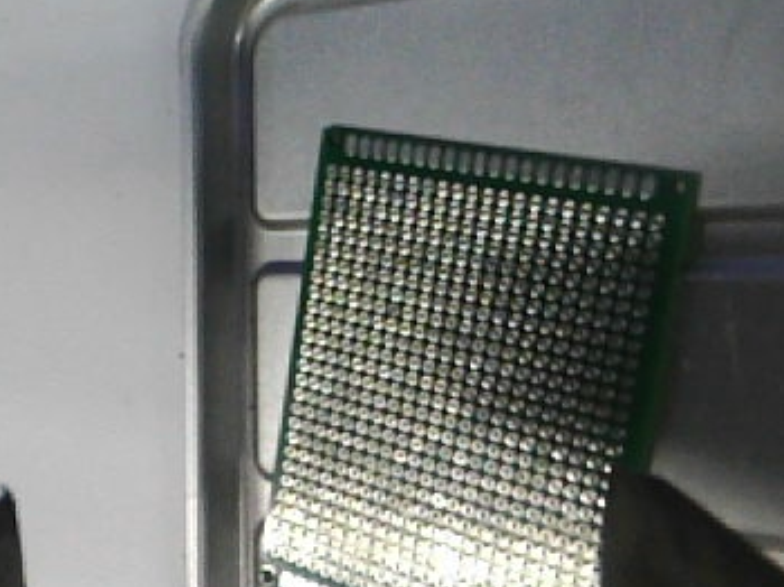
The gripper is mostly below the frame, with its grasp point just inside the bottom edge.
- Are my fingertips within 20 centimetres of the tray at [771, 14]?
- Yes.
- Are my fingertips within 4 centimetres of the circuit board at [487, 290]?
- No.
